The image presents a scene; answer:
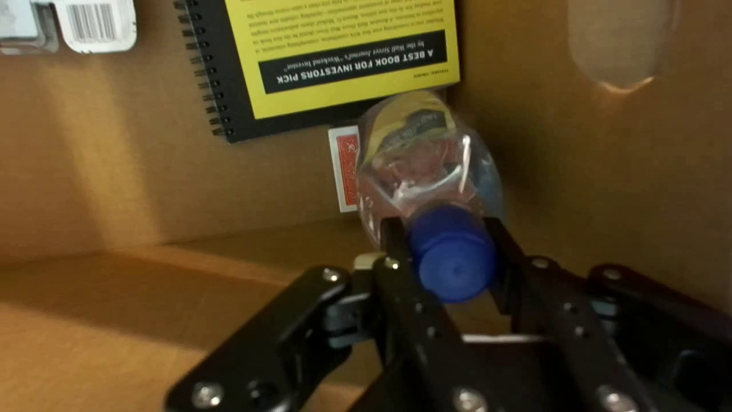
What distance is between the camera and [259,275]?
282mm

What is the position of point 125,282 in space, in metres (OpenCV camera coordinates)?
(-0.164, 0.051, 0.284)

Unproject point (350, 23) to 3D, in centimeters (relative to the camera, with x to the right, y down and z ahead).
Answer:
(-1.1, -11.5, 26.3)

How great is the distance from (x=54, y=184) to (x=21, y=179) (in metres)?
0.021

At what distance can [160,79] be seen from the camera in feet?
0.956

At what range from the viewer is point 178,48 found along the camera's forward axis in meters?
0.285

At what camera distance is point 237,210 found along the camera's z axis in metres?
0.331

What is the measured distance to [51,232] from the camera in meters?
0.318

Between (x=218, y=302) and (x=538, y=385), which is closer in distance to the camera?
(x=538, y=385)

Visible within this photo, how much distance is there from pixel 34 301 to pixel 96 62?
0.527ft

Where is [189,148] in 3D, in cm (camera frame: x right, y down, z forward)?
(-13.3, -4.3, 31.0)

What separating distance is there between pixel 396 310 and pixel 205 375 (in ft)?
0.139

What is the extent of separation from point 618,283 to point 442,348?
64mm

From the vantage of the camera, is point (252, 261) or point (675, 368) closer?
point (675, 368)

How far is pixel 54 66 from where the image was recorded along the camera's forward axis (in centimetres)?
28.2

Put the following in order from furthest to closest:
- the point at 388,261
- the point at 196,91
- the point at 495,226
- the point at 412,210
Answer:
the point at 196,91 → the point at 412,210 → the point at 495,226 → the point at 388,261

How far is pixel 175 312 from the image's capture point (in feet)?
0.806

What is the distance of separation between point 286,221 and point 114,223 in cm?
13.0

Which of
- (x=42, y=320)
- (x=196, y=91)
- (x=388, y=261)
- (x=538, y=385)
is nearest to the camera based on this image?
(x=538, y=385)

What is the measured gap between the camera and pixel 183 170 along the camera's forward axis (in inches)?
12.43

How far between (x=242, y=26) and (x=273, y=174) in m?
0.109

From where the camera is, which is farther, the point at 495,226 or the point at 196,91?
the point at 196,91

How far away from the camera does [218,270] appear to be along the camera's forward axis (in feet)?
0.957
